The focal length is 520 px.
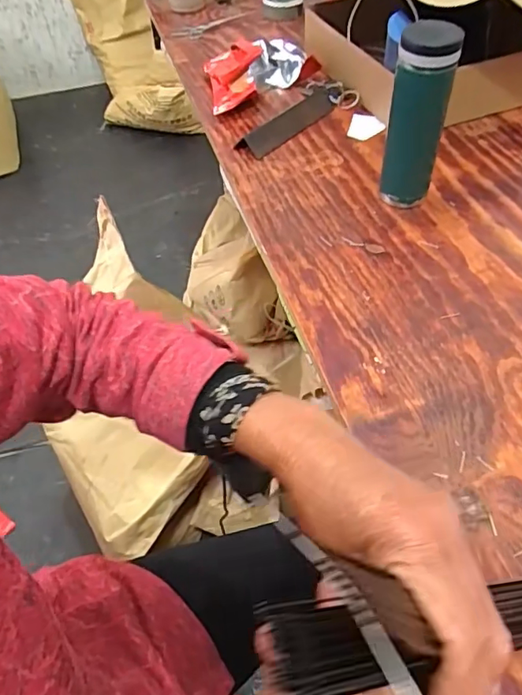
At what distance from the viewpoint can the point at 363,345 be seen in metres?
0.503

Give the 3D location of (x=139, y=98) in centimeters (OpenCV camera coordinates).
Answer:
(-60.3, -123.5, 257.6)

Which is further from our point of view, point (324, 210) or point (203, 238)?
point (203, 238)

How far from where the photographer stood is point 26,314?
0.329m

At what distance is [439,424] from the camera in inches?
17.52

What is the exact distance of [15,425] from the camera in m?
0.331

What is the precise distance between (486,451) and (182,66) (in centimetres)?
92.7

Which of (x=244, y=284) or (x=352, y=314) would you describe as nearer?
(x=352, y=314)

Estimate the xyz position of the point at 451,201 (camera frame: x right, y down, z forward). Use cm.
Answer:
(23.8, -18.3, 65.1)

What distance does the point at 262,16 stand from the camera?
1.156 metres

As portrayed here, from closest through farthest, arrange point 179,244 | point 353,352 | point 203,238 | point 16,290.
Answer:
1. point 16,290
2. point 353,352
3. point 203,238
4. point 179,244

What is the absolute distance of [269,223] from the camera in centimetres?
64.8

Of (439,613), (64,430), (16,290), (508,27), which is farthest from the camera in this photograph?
(64,430)

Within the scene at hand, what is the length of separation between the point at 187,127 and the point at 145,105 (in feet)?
0.756

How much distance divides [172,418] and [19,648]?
142mm

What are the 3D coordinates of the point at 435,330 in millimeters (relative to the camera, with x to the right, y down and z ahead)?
(172, -17, 512)

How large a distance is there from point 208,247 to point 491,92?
2.418ft

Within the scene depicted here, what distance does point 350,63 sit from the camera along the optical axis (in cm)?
82.3

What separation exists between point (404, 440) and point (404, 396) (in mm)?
45

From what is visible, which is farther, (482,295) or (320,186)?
(320,186)

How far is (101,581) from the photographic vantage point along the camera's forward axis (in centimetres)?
52.1

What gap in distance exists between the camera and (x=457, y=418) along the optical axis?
0.447m

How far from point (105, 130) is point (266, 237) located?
239.4cm
